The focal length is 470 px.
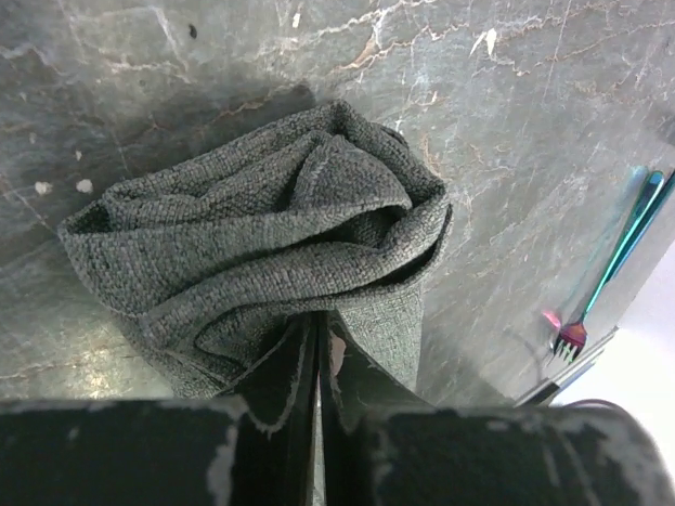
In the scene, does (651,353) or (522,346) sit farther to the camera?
(651,353)

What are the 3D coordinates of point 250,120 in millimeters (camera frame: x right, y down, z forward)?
(-20, -30, 106)

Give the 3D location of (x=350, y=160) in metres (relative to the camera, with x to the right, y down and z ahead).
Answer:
(0.003, -0.022, 0.114)

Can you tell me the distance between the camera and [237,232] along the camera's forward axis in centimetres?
10.4

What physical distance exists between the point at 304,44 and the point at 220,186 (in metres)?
0.037

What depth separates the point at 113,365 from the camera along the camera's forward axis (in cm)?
11.7

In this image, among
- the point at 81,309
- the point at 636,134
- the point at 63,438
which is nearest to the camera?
the point at 63,438

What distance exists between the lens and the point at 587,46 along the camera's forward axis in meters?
0.189

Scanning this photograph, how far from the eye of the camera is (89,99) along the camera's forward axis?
0.081 meters

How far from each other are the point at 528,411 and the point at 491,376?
36.4 centimetres

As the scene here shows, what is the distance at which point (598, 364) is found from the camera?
755 millimetres

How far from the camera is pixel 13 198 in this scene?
8.2cm

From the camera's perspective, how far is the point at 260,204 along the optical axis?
111 millimetres

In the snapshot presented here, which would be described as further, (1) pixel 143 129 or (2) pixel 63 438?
(1) pixel 143 129

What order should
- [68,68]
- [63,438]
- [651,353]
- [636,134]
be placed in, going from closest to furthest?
[63,438], [68,68], [636,134], [651,353]

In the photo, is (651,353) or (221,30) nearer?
(221,30)

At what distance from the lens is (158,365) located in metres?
0.121

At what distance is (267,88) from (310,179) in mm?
23

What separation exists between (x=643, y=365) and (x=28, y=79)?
32.72 inches

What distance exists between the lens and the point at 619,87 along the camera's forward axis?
0.760 ft

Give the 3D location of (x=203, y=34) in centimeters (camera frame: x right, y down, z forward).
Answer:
(-2.6, -4.2, 8.8)

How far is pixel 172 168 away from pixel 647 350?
0.787 metres
